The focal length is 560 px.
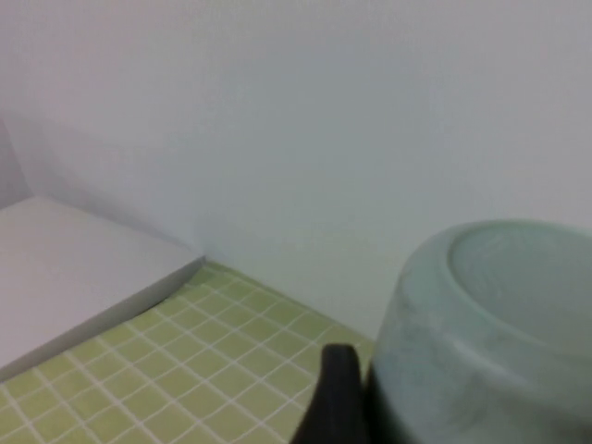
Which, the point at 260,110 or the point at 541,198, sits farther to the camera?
the point at 260,110

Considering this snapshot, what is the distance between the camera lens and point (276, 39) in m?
0.58

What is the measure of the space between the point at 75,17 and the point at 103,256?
379 mm

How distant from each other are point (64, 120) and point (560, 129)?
0.83 m

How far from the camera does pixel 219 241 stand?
85.3cm

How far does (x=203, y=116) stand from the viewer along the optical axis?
0.73 metres

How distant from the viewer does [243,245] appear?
0.81 metres

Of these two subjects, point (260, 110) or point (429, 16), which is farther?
point (260, 110)

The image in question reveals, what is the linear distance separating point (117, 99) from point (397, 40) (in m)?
0.51

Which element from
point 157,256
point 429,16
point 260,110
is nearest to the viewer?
point 429,16

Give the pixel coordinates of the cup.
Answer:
(482,324)

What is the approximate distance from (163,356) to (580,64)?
56.1 cm

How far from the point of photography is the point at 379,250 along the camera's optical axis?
618 millimetres

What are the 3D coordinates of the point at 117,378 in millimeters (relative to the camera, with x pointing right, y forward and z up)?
(-209, 690, -184)

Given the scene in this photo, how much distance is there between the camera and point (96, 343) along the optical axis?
76.9 centimetres

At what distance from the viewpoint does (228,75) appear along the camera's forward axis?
65.8 cm

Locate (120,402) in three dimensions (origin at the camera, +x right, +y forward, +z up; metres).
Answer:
(-0.193, 0.650, -0.201)

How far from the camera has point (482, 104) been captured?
1.529 feet

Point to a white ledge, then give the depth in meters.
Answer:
[75,277], 0.896 meters
